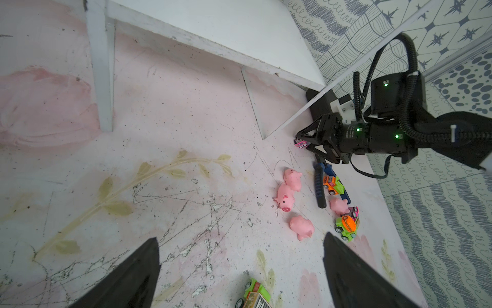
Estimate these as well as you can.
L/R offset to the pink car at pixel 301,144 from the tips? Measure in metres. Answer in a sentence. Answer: Relative to the jaws, the side-to-side position of the pink car at pixel 301,144 is 0.154 m to the right.
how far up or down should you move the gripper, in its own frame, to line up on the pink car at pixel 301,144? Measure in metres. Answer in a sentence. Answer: The up/down offset of the pink car at pixel 301,144 from the tool axis, in gripper coordinates, is 0.104 m down.
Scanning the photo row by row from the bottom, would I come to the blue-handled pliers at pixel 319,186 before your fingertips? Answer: No.
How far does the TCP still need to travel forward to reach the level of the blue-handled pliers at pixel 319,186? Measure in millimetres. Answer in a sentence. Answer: Looking down the gripper's axis, the fingertips are behind the blue-handled pliers at pixel 319,186 by 264 mm.
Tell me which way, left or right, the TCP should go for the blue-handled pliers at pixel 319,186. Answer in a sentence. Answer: To center on the blue-handled pliers at pixel 319,186, the arm must translate right.
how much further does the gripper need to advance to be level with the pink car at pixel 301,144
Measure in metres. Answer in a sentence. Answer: The axial distance from the jaws to the pink car at pixel 301,144 is 0.344 m.
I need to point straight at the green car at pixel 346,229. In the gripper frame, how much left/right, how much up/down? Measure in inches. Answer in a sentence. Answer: To line the gripper up with the green car at pixel 346,229 in its own frame, it should move 9.0 in to the right and 9.0 in down.
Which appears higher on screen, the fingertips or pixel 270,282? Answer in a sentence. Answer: In the camera image, the fingertips appear higher than pixel 270,282.
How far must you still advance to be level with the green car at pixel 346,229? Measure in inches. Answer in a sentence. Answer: For the fingertips to be even with the green car at pixel 346,229, the arm must advance 8.0 in.
